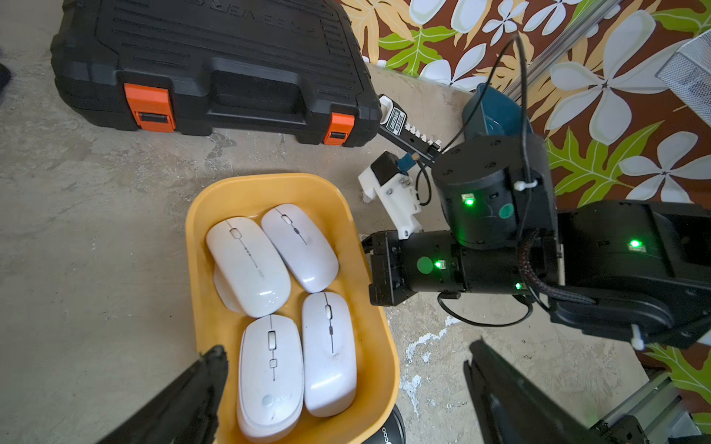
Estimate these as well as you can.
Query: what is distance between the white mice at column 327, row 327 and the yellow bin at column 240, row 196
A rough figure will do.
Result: That's roughly 16 centimeters.
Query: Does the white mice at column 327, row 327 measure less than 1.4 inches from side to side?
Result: No.
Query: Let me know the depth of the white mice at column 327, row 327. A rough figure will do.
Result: About 25 centimeters from the camera.
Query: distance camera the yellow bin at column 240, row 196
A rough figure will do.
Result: About 27 centimeters.
